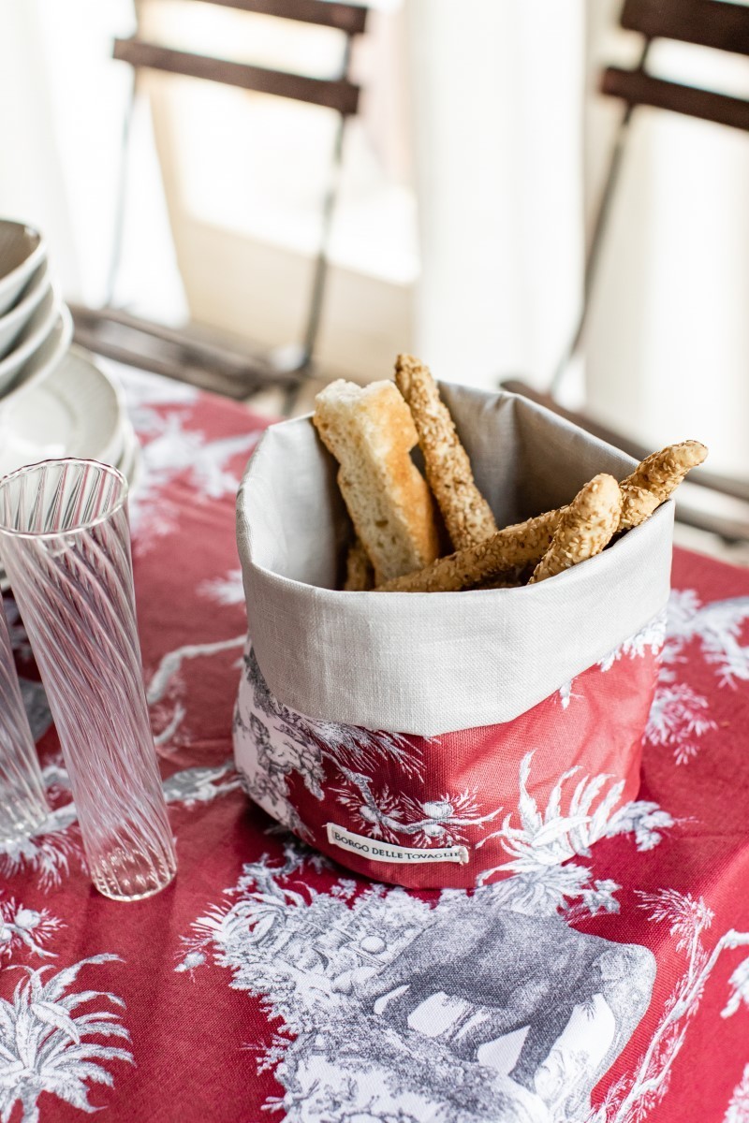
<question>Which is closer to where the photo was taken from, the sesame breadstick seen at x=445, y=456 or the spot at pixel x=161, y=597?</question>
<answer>The sesame breadstick seen at x=445, y=456.</answer>
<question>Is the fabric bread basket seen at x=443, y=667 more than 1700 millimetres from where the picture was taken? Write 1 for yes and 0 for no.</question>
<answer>0</answer>
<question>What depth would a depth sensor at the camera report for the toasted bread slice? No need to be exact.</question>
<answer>785 millimetres.</answer>
